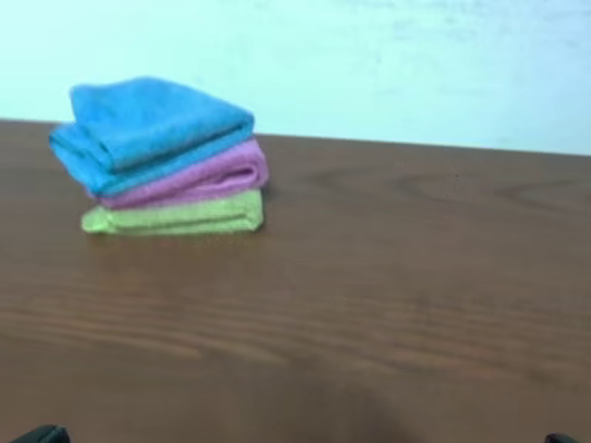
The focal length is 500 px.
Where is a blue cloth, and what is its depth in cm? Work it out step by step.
Location: (153, 125)
Endpoints: (57, 154), (214, 97)
Apparent span = √((214 − 57)² + (154 − 97)²) = 167 px
Actual span ≈ 14.8 cm
Depth = focal length × actual span / apparent span = 500 × 14.8 / 167 = 44.3 cm
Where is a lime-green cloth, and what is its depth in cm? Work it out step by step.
Location: (229, 215)
Endpoints: (82, 226), (262, 209)
Apparent span = √((262 − 82)² + (226 − 209)²) = 181 px
Actual span ≈ 15.9 cm
Depth = focal length × actual span / apparent span = 500 × 15.9 / 181 = 43.9 cm
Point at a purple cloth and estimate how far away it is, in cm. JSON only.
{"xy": [232, 172], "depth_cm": 45.6}
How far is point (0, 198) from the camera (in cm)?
49.1
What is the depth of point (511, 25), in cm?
54.5
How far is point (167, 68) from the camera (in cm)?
60.7
